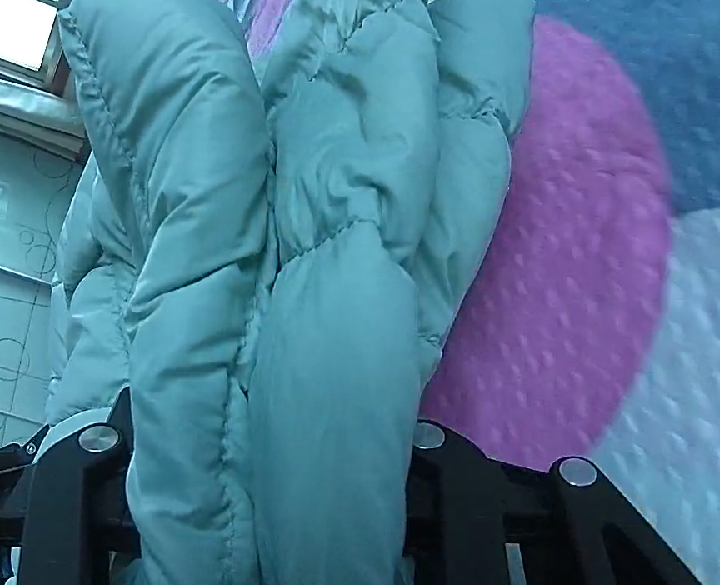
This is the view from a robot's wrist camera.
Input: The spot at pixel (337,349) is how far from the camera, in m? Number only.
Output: 0.074
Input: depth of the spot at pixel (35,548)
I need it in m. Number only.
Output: 0.052
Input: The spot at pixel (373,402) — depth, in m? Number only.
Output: 0.072
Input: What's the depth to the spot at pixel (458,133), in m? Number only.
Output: 0.095
